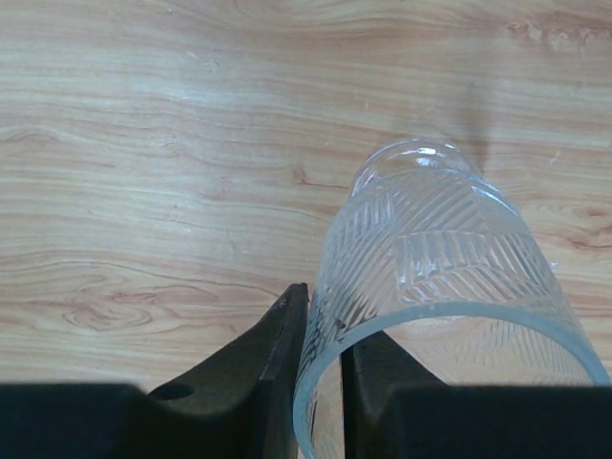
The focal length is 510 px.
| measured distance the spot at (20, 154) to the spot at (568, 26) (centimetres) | 22.5 |
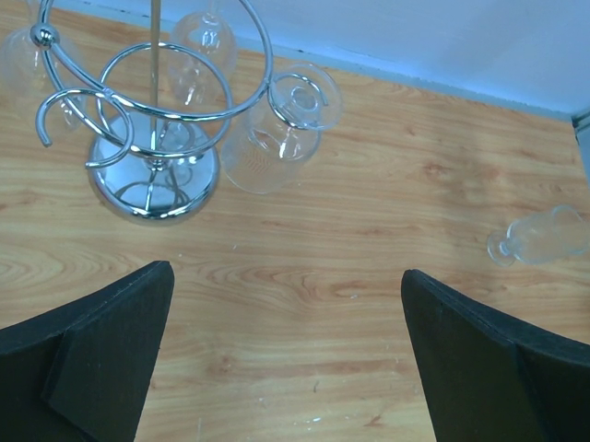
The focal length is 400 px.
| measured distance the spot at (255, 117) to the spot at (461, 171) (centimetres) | 45.7 |
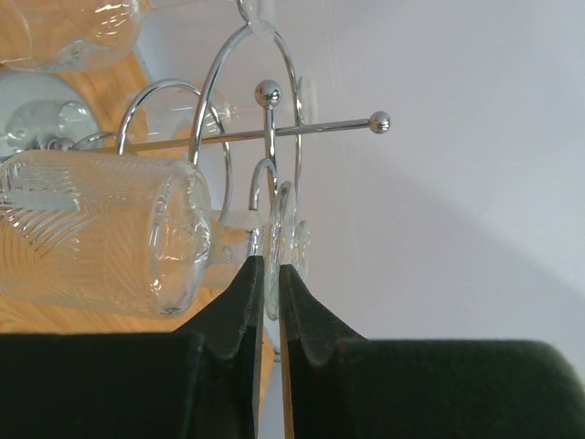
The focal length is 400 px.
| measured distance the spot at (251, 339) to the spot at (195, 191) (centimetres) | 9.2 |
